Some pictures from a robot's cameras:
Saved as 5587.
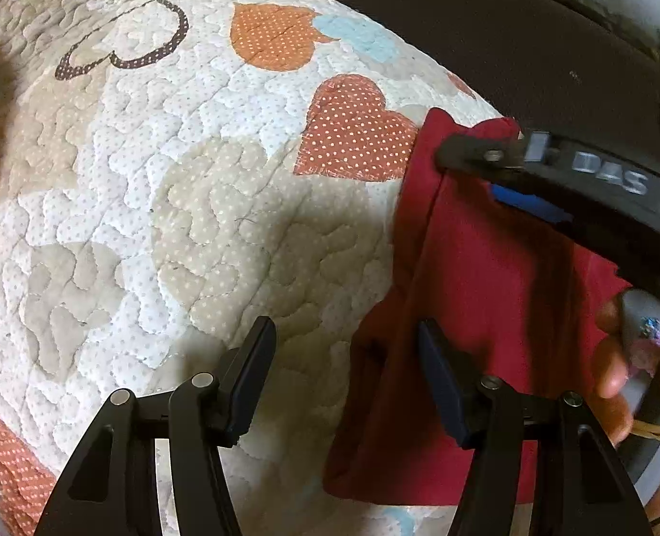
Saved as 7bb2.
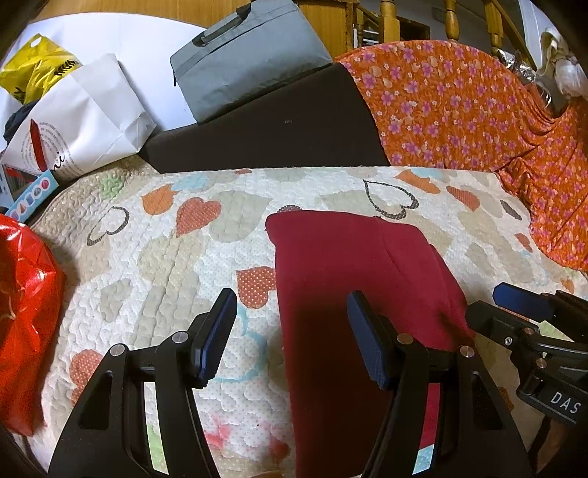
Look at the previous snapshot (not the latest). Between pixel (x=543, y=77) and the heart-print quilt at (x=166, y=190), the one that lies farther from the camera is pixel (x=543, y=77).
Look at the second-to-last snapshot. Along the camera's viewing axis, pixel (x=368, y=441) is 10.8 cm out.
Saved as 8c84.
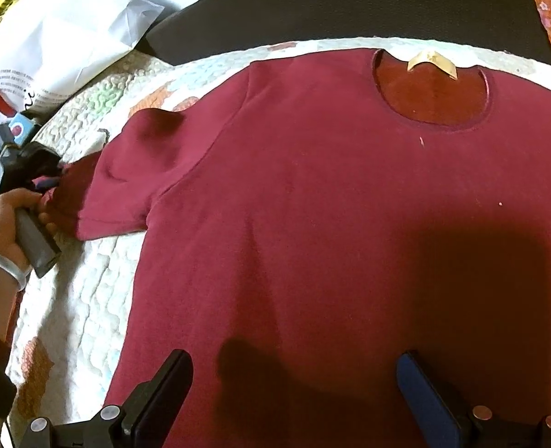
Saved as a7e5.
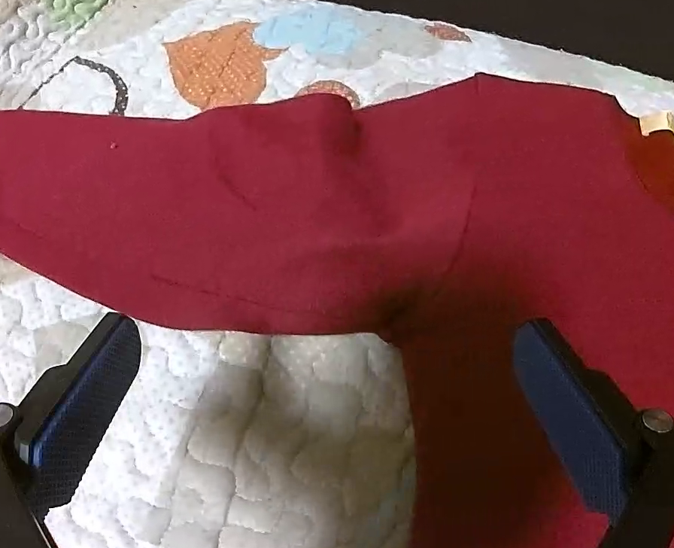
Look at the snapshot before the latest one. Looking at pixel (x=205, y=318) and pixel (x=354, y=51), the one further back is pixel (x=354, y=51).
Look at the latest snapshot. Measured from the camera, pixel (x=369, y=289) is 20.8 cm away.
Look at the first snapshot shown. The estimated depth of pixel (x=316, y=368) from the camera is 12.9 cm.
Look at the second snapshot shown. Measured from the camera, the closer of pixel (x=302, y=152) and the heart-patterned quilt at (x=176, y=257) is the heart-patterned quilt at (x=176, y=257).
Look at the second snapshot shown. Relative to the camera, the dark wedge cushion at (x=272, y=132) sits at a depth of 47.3 cm.
